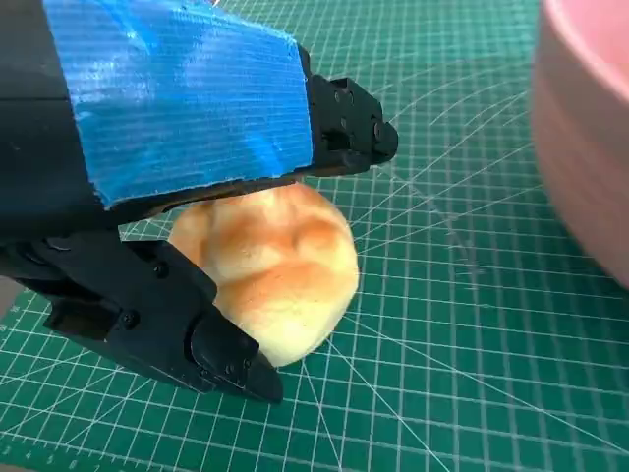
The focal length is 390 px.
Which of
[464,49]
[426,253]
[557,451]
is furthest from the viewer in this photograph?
[464,49]

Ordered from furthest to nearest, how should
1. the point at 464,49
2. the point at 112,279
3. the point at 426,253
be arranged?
the point at 464,49 → the point at 426,253 → the point at 112,279

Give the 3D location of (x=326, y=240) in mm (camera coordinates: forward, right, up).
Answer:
(131, 5, -1)

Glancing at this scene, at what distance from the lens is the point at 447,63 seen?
0.881ft

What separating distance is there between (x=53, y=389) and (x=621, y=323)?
232mm

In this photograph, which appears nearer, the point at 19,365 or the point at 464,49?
the point at 19,365

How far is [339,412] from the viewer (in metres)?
0.143

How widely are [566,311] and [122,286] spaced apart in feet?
0.538

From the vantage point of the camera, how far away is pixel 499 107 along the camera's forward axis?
0.235 meters

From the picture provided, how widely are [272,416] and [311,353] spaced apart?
2.8cm

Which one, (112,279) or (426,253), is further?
(426,253)

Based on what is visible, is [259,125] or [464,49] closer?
[259,125]

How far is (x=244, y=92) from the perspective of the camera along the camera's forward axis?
0.228 feet

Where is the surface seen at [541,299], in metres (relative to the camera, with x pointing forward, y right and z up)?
(0.160, 0.095, -0.026)

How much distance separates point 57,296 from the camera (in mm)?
73

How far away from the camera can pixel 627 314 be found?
6.00 inches

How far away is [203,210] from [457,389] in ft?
0.382

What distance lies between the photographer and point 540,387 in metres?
0.140

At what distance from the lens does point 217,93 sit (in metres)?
0.065

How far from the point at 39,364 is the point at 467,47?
1.056ft

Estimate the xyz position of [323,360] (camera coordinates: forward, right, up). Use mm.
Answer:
(155, 4, -49)

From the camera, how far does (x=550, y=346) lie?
149 mm

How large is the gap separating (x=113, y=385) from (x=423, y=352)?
12.7 centimetres
